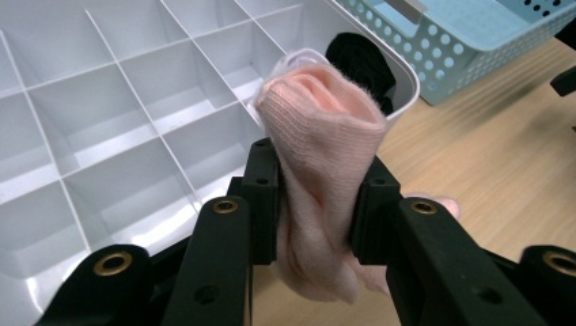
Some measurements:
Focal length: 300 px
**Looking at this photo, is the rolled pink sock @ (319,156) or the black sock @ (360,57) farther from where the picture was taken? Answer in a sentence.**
The black sock is deeper.

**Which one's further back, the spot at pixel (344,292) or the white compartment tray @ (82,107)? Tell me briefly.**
The white compartment tray @ (82,107).

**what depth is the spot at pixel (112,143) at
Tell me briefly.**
24.9 cm.

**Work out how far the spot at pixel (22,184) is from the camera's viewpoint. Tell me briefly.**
22.3 cm.

